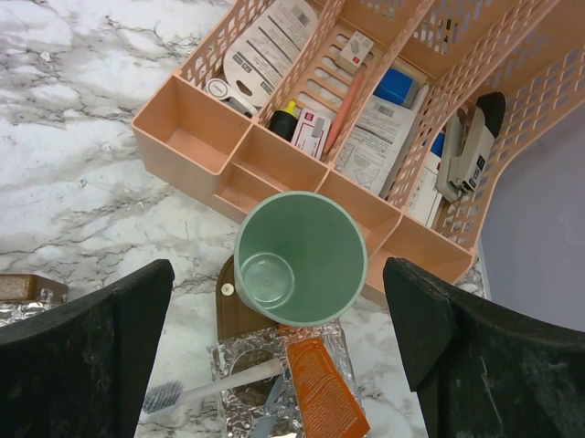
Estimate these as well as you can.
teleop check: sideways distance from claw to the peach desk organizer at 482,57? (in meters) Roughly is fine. Looks like 0.21 m right.
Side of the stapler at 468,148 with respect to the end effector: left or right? From what I can see, right.
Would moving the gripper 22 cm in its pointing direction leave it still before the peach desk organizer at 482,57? Yes
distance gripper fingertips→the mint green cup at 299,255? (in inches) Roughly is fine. 7 in.
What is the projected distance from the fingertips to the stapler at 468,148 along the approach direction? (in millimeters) About 243 mm.
